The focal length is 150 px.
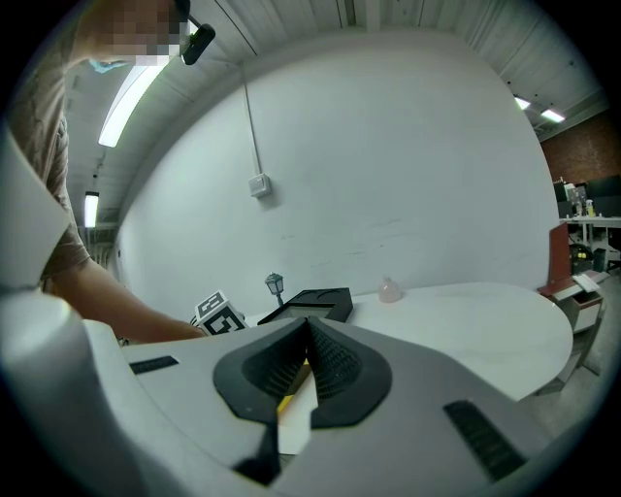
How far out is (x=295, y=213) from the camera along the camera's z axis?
62.9 cm

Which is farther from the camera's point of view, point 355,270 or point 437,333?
point 355,270

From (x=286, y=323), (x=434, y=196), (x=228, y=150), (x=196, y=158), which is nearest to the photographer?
(x=286, y=323)

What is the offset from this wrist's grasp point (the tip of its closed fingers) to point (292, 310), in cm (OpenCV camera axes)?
(-6.0, 16.3, 36.5)

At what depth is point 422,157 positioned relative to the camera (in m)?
0.48

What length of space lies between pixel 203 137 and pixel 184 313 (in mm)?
1368

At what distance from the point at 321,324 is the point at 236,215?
765 millimetres

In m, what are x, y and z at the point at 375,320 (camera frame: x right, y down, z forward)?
(0.187, 0.220, 0.386)

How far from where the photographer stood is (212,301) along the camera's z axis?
9.20 inches

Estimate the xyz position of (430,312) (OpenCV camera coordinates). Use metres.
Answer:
(0.327, 0.183, 0.323)

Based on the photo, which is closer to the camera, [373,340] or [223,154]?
[373,340]

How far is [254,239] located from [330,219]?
0.38 meters

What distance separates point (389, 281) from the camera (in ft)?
1.55

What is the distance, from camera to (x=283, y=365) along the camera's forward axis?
7.3cm

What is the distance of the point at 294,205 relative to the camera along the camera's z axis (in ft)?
2.06

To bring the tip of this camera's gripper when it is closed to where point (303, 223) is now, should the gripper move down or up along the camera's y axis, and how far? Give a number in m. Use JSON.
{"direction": "up", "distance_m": 0.150}

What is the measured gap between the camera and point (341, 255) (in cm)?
59.8

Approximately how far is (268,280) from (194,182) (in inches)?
33.79

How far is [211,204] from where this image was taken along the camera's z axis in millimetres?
748

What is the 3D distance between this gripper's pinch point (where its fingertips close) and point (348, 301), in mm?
417

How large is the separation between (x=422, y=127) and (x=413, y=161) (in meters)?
0.20

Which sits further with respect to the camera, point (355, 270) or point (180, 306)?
point (180, 306)

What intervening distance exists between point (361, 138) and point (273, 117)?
1.568 feet

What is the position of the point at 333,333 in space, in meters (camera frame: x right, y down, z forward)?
(0.012, 0.052, 0.080)

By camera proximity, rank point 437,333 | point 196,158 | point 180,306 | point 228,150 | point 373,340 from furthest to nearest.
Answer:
point 180,306
point 196,158
point 228,150
point 437,333
point 373,340

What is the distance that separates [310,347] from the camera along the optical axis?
94mm

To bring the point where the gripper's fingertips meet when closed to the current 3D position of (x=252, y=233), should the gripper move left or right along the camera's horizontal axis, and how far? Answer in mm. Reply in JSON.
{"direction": "left", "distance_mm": 286}
